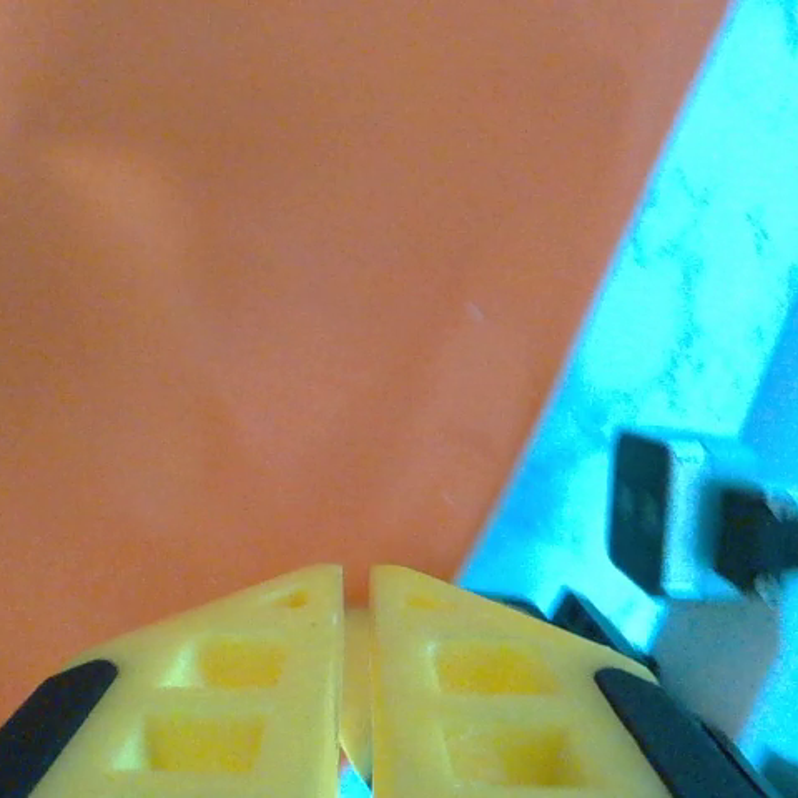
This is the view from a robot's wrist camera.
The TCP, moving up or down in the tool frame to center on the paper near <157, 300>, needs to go 2.7 cm up.
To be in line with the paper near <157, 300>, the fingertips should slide 3.9 cm left.
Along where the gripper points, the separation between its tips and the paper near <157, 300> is 4.9 cm.
